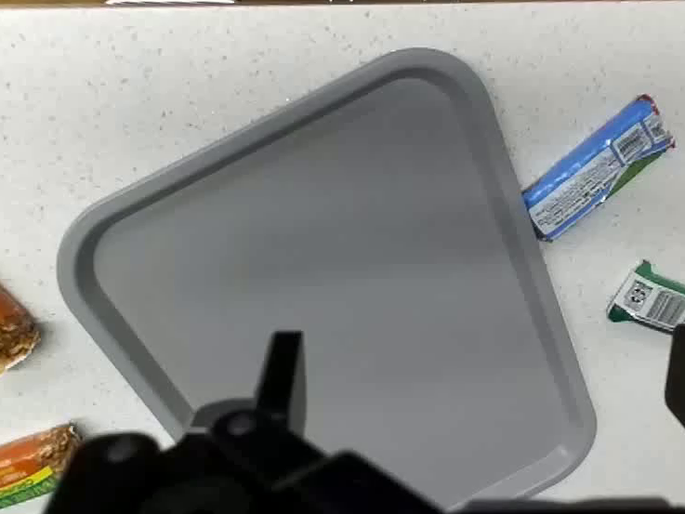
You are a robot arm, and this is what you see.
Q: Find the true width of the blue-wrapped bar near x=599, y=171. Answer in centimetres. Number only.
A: 4.5
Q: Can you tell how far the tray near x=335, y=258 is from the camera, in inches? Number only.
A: 19.0
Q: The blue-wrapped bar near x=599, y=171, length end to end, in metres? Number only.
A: 0.116
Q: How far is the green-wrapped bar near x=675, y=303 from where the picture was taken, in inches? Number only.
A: 21.8
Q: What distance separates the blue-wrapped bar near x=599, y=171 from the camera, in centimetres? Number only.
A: 48.5
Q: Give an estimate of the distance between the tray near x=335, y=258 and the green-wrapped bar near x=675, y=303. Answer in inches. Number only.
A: 11.2
